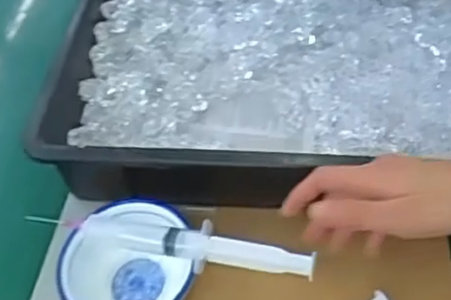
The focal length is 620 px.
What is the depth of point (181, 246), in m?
0.441
